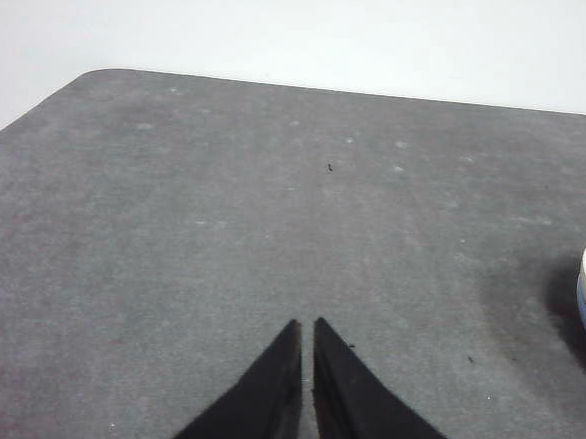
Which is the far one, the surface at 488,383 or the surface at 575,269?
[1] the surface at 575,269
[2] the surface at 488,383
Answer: 1
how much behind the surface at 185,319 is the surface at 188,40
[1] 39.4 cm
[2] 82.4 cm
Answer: 1
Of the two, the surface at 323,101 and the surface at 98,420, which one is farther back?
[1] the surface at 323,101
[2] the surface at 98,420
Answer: 1
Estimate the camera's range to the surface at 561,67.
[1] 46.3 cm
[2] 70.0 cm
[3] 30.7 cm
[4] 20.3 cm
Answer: 2
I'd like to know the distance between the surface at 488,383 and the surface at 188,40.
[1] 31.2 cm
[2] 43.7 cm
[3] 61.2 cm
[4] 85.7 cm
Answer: 3
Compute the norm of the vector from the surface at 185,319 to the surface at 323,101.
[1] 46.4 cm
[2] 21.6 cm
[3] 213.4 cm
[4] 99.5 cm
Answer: 1
